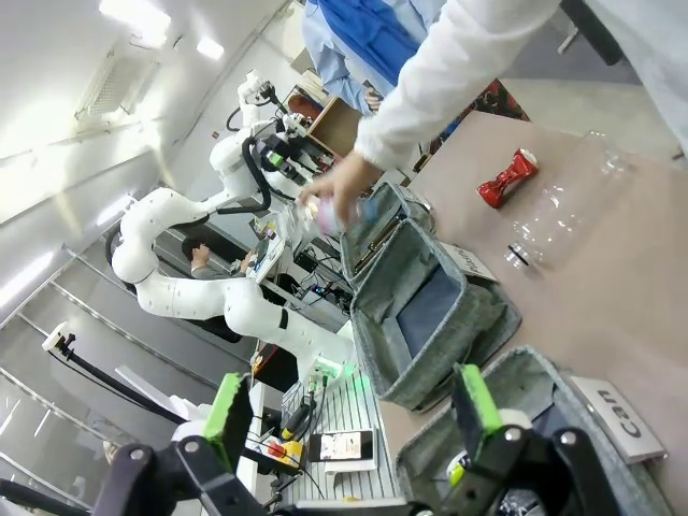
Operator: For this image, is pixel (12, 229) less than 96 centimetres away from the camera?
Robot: no
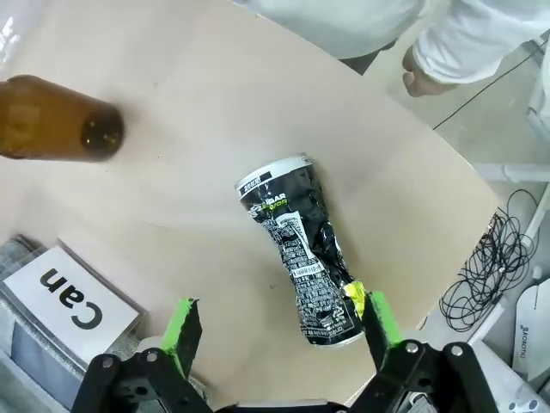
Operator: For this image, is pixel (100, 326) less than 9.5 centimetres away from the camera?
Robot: no
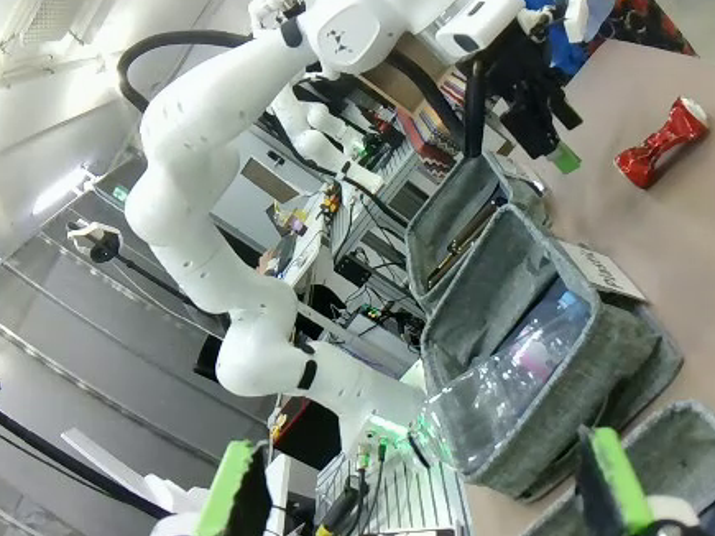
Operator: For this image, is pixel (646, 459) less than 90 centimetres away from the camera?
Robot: yes
